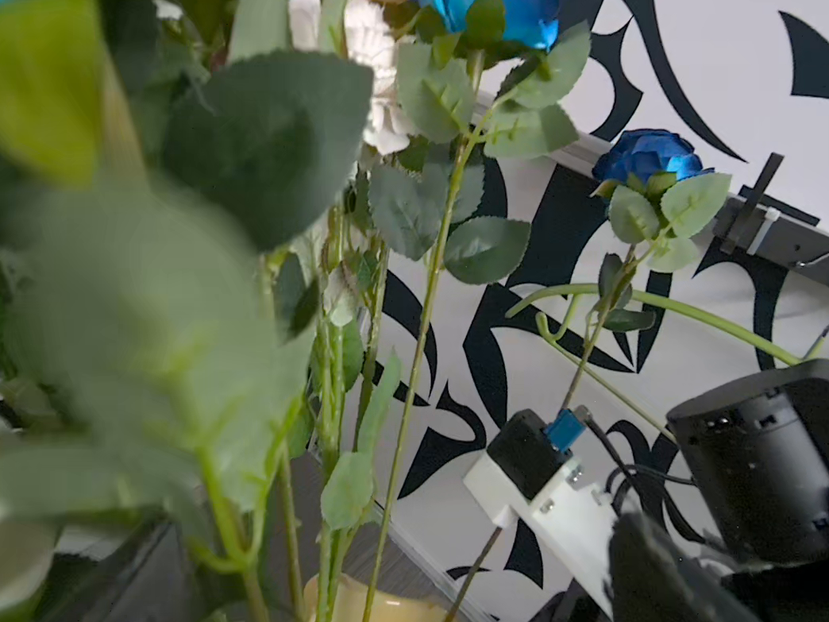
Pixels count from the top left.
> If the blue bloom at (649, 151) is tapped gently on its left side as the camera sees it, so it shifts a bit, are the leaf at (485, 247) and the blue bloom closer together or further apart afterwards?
further apart
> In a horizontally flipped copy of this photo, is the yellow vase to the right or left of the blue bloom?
right
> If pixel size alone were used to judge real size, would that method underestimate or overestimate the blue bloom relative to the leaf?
underestimate
